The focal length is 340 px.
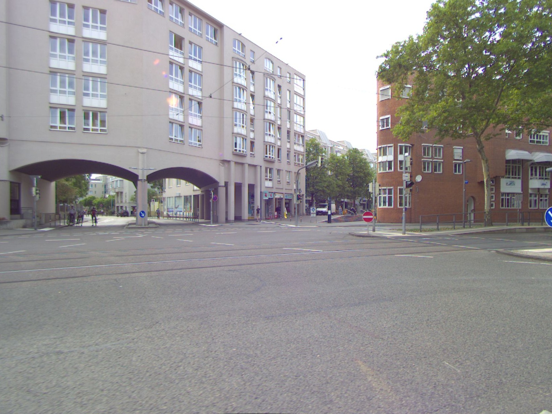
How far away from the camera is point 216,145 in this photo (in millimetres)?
36245

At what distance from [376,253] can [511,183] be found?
47547mm

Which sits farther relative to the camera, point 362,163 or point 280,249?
point 362,163

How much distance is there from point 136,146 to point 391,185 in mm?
28534

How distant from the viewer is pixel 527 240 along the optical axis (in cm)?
1564

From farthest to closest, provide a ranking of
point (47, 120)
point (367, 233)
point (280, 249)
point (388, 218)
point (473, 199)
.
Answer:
point (473, 199)
point (388, 218)
point (47, 120)
point (367, 233)
point (280, 249)

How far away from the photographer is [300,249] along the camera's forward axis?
1173 centimetres

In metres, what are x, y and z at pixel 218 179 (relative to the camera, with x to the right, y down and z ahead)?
(-6.27, -2.85, 36.33)

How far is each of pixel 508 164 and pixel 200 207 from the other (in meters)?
44.4

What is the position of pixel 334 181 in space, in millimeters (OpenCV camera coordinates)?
(10321, -4420, 61170)

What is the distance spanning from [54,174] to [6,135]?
427 inches

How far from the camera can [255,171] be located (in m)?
41.2

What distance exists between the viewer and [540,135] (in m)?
50.6

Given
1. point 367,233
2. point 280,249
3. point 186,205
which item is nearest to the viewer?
point 280,249

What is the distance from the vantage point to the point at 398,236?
1733 centimetres

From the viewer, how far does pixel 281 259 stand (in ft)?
31.5

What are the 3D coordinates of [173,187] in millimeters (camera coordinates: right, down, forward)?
(-17334, -3204, 56483)

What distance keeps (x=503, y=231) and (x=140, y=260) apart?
2094cm

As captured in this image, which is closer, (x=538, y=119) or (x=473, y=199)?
(x=538, y=119)

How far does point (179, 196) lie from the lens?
5470 cm

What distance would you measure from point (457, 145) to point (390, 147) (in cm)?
1005

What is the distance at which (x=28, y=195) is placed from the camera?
29.8m

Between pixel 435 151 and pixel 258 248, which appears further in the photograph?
pixel 435 151
